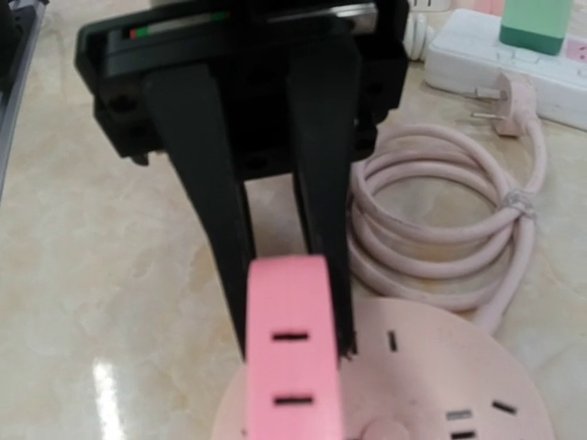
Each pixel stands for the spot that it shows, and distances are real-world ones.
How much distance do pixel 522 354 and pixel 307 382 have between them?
125 millimetres

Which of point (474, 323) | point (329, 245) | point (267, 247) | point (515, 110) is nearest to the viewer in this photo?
point (329, 245)

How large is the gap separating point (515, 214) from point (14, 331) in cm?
23.0

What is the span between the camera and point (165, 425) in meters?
0.157

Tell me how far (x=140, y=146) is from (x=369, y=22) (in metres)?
0.084

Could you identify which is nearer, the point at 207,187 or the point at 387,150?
the point at 207,187

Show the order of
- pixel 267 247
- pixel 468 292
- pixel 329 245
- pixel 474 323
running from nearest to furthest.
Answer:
pixel 329 245 < pixel 474 323 < pixel 468 292 < pixel 267 247

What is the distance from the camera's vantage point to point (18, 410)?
0.162 m

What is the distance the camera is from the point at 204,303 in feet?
0.635

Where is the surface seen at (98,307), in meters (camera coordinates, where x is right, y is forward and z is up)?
(-0.083, 0.195, -0.038)

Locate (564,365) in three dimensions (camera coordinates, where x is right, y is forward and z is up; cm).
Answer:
(10.6, 16.1, -5.6)

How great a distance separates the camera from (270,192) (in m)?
0.238

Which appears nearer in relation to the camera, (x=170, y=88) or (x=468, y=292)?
(x=170, y=88)

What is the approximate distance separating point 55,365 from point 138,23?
13.7 cm

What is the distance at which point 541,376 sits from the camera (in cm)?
15.9

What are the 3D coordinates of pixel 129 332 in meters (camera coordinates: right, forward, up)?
(-0.066, 0.185, -0.046)

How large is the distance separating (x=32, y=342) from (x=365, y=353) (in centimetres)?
14.2

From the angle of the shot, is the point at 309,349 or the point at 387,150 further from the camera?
the point at 387,150

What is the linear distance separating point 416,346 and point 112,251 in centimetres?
14.9

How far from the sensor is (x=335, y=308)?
112mm

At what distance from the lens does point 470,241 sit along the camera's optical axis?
195mm

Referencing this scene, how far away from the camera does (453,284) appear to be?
0.629ft

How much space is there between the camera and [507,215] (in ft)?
0.641
